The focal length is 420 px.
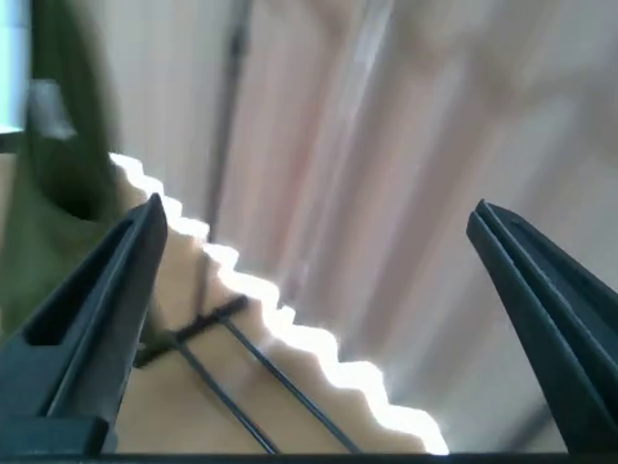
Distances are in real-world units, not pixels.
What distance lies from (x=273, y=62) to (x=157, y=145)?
724 mm

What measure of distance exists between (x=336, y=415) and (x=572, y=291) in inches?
42.18

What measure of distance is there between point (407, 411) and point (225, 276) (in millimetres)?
700

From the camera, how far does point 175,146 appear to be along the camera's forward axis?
148.8 centimetres

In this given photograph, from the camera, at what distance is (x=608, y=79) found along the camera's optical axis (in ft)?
2.04

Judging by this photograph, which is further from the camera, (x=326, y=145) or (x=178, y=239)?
(x=178, y=239)

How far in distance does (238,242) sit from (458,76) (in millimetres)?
837

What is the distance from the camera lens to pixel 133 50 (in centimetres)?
147.2

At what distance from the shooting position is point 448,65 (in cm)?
76.3

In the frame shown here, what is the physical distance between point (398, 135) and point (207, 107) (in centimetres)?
67.8

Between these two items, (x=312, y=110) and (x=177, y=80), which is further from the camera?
(x=177, y=80)

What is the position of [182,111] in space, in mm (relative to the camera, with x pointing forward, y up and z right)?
(1392, 405, -425)

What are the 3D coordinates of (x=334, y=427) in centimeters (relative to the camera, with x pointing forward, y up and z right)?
(104.8, -49.0, 6.4)

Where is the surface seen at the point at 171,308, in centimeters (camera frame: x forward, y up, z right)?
(125.9, -23.4, -41.6)

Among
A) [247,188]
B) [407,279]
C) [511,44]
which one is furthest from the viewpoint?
[247,188]

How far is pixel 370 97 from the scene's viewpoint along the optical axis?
89.0cm

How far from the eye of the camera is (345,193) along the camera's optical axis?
3.357 ft

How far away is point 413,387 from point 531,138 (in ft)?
2.20

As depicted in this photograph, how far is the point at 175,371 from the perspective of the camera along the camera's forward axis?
1090 millimetres

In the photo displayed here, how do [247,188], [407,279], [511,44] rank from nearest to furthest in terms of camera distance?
[511,44] → [407,279] → [247,188]

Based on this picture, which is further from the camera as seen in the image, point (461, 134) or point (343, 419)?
point (343, 419)

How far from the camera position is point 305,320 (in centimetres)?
126.8

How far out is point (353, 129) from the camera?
0.94 meters
